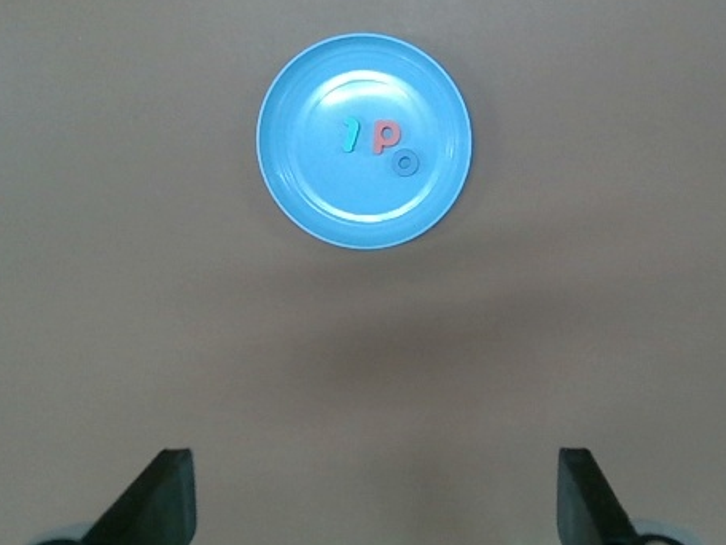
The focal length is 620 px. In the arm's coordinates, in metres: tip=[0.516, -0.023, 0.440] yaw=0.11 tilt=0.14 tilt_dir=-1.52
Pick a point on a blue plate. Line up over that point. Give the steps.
Blue plate: pixel (365, 133)
Going straight down, the gripper lands at: (410, 188)
Offset right in the picture ≈ -0.041 m
Offset up in the picture ≈ 0.053 m
Picture right, in the arm's axes = (cos(yaw), sin(yaw)) = (cos(0.11), sin(0.11)) = (0.994, 0.110)
Picture up, in the arm's axes = (-sin(yaw), cos(yaw)) = (-0.110, 0.994)
Move = offset right × picture right + offset up × picture up = -0.041 × (0.994, 0.110) + 0.053 × (-0.110, 0.994) = (-0.047, 0.048) m
Goal = tip + move = (0.516, -0.023) + (-0.047, 0.048) = (0.469, 0.025) m
Length of the move = √((-0.047)² + 0.048²) = 0.067 m
Lined up to begin with (within 0.02 m)? 0.067 ≥ 0.02, so no
